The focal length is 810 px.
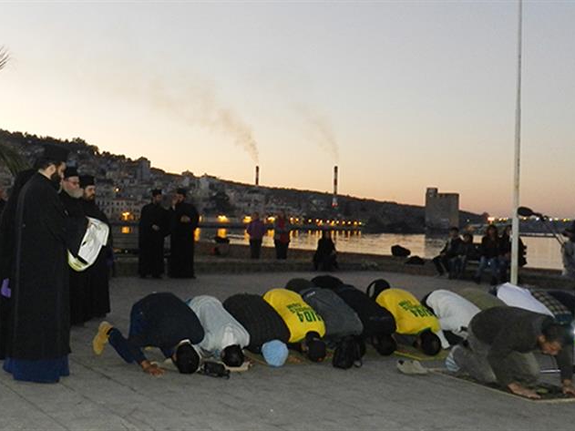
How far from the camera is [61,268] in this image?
6125 millimetres

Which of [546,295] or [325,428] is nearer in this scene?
[325,428]

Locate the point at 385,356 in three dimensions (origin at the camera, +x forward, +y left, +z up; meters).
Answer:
(7.83, -0.92, -1.35)

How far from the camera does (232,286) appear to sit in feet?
48.5

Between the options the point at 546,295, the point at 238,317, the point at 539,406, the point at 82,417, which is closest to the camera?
the point at 82,417

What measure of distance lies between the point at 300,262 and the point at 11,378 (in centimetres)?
1500

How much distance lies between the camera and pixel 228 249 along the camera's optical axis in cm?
2582

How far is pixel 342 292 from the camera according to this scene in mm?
7949

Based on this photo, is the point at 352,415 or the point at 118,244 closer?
the point at 352,415

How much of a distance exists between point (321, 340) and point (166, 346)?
1.42m

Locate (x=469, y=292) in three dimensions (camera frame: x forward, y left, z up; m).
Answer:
(8.62, -1.88, -0.79)

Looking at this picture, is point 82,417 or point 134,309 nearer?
point 82,417

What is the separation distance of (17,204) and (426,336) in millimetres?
4027

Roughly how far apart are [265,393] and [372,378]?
1175 millimetres

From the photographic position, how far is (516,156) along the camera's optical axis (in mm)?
15165

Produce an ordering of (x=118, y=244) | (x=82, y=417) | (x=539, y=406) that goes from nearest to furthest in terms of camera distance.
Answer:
(x=82, y=417) < (x=539, y=406) < (x=118, y=244)

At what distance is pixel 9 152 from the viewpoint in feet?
49.3

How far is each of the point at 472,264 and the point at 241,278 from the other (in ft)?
19.6

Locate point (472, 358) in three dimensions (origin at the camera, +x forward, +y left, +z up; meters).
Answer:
(6.73, -1.49, -1.16)

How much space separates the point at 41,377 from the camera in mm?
5842

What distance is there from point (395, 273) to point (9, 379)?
1495 centimetres

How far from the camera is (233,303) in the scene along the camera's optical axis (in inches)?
285

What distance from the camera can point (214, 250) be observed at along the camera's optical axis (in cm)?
2526
